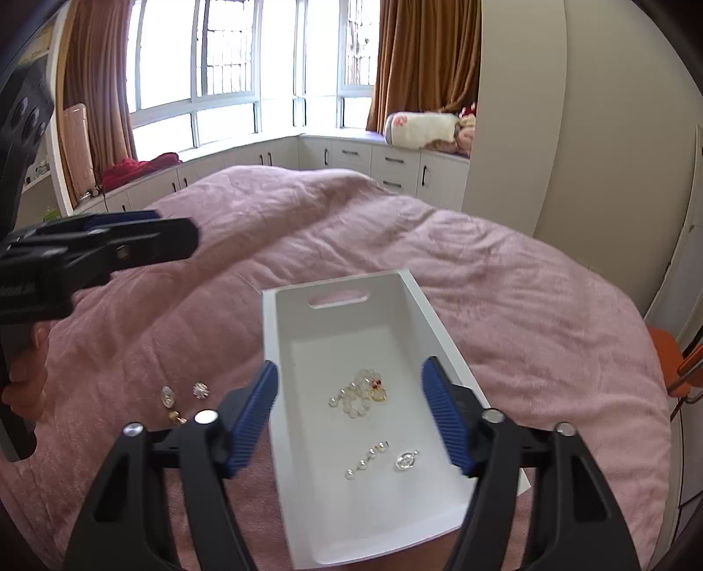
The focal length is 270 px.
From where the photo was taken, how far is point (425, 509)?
0.20 m

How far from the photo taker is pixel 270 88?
2.05 meters

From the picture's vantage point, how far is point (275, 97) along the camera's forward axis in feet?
7.03

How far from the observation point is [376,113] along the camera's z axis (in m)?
1.90

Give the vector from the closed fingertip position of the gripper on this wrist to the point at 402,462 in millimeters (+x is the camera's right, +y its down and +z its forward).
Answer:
(54, 147, 117)

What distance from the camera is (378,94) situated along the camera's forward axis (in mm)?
1761

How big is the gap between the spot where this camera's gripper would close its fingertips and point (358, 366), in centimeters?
22.5

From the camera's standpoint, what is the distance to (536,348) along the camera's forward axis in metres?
0.35

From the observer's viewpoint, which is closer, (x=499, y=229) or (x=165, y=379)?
(x=165, y=379)

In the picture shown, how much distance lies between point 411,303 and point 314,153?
197.7 cm

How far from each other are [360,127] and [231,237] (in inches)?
88.72

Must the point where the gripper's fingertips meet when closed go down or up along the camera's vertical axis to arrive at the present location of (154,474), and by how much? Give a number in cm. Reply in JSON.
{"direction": "down", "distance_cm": 2.0}

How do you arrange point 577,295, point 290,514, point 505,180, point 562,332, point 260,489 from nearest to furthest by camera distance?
point 290,514
point 260,489
point 562,332
point 577,295
point 505,180

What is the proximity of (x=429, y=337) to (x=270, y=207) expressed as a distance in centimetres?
49.3

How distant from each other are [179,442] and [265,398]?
4.3 centimetres

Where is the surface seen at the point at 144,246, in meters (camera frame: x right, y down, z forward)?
(-0.079, -0.018, 0.080)

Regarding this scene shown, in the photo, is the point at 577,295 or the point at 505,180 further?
the point at 505,180

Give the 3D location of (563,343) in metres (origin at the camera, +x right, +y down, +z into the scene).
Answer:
(0.359, 0.087, 0.348)

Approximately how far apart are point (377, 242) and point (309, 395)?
36.9 centimetres

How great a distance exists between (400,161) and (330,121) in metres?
1.30

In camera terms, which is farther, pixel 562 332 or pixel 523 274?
pixel 523 274

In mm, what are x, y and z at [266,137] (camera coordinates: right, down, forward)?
(-669, -1208, 1788)

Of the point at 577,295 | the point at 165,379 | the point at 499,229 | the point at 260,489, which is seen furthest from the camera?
the point at 499,229

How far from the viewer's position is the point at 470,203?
3.772 feet

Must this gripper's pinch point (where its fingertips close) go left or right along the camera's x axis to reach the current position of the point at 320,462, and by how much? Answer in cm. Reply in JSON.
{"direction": "left", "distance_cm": 3.5}

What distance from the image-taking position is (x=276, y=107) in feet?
7.34

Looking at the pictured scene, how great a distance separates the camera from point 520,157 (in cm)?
88.5
